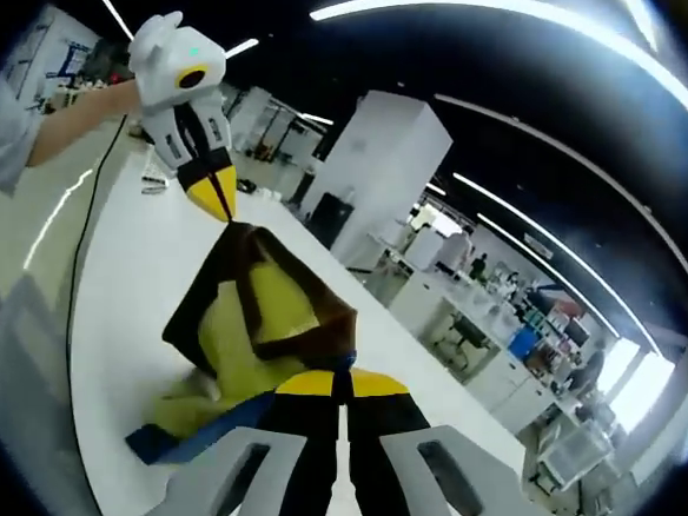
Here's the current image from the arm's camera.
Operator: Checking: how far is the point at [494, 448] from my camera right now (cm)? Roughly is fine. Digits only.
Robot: 58
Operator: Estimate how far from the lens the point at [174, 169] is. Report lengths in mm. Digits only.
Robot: 176
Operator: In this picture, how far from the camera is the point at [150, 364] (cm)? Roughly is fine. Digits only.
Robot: 34
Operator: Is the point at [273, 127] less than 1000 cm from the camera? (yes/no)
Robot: Yes
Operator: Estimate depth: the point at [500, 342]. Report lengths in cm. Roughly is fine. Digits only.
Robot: 186
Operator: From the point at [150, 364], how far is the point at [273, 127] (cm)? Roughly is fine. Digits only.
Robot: 719
